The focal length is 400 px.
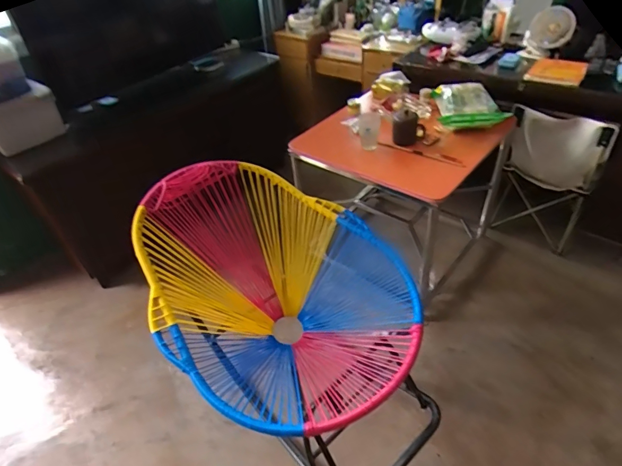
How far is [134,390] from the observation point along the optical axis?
1.567 meters

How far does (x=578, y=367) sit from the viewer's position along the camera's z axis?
144.8 centimetres

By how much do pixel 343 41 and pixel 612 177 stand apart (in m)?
1.546

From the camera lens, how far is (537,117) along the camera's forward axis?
1.585 m

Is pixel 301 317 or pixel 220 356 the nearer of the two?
pixel 220 356

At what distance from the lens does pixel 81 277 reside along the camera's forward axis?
6.228 ft

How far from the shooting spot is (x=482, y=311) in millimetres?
1640

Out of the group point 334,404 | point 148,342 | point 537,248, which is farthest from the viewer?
point 537,248

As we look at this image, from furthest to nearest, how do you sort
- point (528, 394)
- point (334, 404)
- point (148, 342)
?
point (148, 342) > point (528, 394) > point (334, 404)

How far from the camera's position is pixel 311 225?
1453 millimetres

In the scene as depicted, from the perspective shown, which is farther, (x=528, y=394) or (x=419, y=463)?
(x=528, y=394)

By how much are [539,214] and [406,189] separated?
0.753 metres

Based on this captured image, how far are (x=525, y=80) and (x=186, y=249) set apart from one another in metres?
1.431

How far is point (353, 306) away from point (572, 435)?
804 millimetres

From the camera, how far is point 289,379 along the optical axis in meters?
1.202

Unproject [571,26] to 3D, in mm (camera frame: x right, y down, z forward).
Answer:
(1011, -804, 1571)

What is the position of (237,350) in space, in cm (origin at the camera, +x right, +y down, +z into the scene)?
(-22.2, 35.3, 121.6)

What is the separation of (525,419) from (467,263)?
25.80 inches

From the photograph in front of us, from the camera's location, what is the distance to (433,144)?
4.958ft

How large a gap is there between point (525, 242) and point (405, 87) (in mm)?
915

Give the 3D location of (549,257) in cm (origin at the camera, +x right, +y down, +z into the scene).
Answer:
(107.8, 10.9, 182.8)

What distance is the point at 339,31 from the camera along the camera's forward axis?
7.637 ft

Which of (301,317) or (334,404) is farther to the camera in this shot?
(301,317)
